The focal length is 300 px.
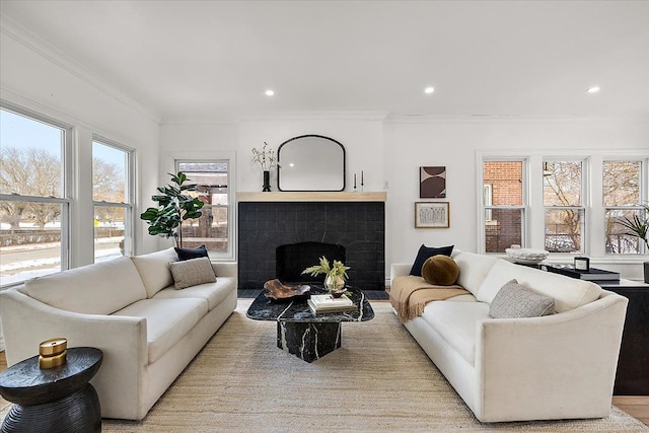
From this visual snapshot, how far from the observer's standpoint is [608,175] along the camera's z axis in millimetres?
4926

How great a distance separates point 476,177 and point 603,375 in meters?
3.63

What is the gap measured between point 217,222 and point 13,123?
2.69 metres

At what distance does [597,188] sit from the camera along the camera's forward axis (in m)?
4.84

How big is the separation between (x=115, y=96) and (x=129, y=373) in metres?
3.55

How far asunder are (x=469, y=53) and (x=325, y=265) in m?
2.46

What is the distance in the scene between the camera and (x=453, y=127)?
485cm

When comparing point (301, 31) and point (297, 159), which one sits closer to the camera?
point (301, 31)

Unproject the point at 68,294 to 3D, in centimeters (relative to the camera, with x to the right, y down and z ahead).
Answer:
(-161, 49, 188)

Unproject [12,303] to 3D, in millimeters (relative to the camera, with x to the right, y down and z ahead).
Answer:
(-1772, 496, 1695)

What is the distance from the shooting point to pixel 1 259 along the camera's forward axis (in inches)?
101

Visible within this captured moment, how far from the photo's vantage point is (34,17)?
7.80 ft

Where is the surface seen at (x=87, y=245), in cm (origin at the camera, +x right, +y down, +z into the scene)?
(-267, 33, 336)

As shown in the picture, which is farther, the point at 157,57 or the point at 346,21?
the point at 157,57

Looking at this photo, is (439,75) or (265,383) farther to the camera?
(439,75)

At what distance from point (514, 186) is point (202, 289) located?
497 cm

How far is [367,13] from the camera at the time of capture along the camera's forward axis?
90.7 inches

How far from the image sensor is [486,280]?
2.58m

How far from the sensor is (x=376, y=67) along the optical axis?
317 centimetres

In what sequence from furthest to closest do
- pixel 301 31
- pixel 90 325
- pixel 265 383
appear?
pixel 301 31 > pixel 265 383 > pixel 90 325

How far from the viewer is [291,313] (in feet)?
7.47

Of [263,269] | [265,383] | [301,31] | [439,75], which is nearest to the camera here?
[265,383]

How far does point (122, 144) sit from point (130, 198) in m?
0.80
